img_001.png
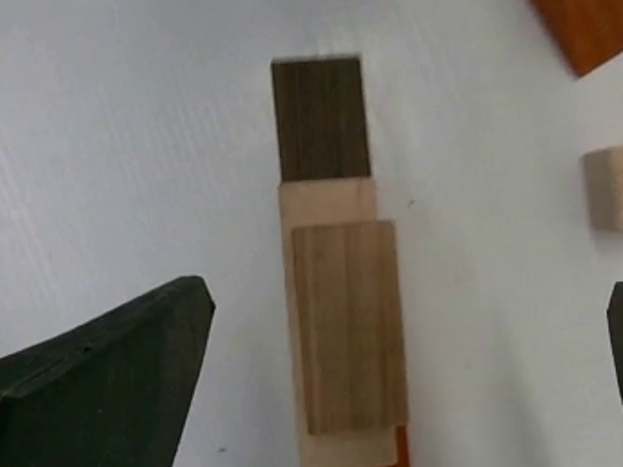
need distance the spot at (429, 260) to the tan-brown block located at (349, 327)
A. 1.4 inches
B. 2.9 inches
B. 2.9 inches
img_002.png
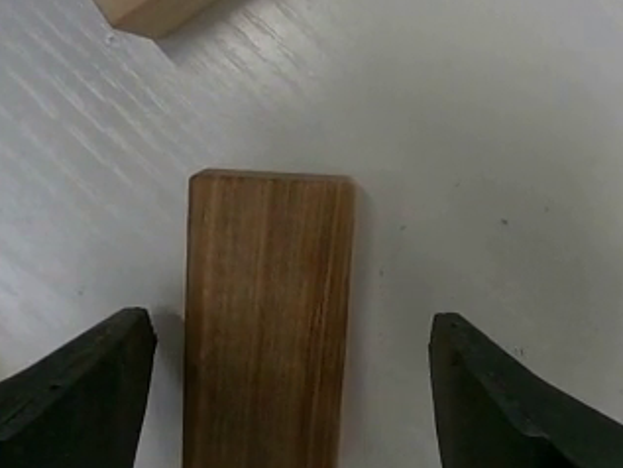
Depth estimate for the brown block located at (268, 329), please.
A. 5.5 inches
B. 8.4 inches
A. 5.5 inches
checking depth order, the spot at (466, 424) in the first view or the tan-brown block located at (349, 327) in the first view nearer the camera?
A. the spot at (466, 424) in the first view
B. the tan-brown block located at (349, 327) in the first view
B. the tan-brown block located at (349, 327) in the first view
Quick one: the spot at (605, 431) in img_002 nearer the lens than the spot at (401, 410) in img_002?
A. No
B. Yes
B. Yes
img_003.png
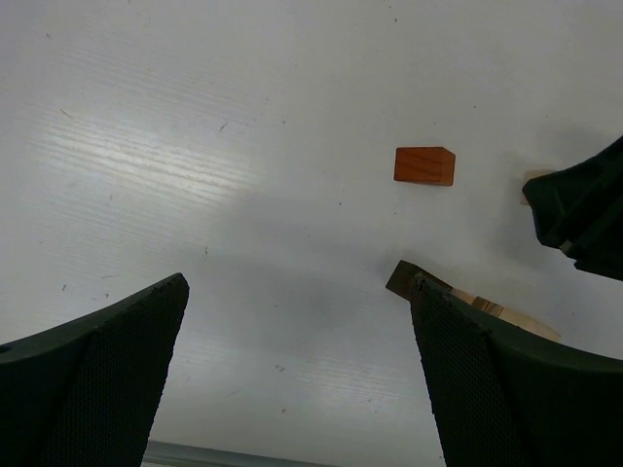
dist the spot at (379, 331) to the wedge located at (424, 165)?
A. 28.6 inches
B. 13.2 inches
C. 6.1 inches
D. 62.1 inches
C. 6.1 inches
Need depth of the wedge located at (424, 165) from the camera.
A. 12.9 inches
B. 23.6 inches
A. 12.9 inches
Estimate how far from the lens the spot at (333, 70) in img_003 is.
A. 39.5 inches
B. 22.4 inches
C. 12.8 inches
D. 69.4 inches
C. 12.8 inches
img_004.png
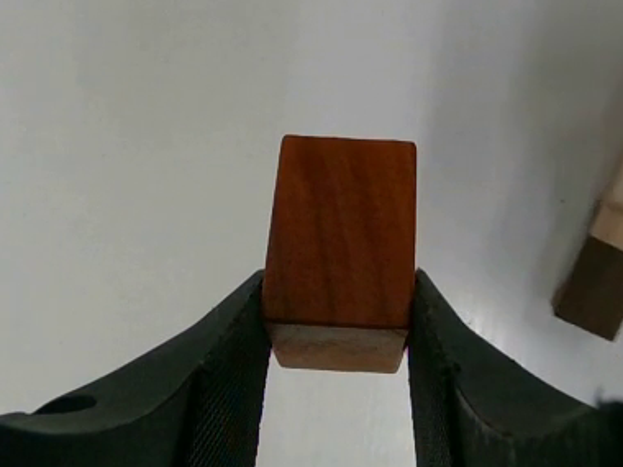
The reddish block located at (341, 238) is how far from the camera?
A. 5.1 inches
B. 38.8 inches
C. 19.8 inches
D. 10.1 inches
A. 5.1 inches
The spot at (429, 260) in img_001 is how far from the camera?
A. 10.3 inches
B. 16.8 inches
A. 10.3 inches
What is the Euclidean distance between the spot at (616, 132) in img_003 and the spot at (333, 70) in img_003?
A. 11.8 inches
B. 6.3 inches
A. 11.8 inches
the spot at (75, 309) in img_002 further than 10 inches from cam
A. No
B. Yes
A. No
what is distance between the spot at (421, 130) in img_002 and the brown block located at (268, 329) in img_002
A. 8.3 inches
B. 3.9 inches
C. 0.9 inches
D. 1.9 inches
D. 1.9 inches
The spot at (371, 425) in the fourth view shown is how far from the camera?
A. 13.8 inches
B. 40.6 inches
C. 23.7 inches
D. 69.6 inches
A. 13.8 inches
